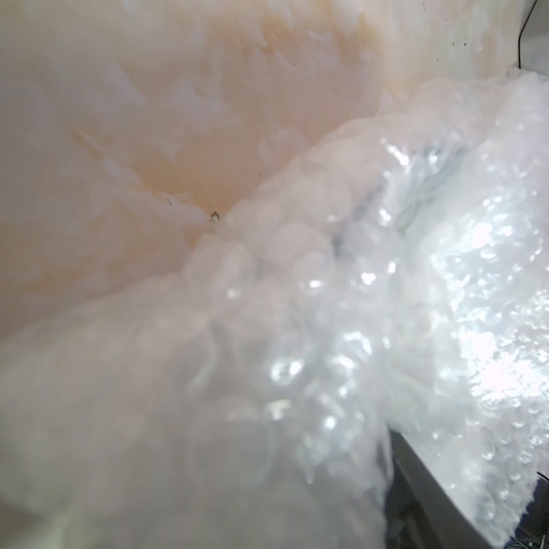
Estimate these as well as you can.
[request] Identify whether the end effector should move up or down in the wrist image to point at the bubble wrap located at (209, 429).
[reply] up
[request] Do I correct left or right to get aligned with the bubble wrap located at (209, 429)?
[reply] left
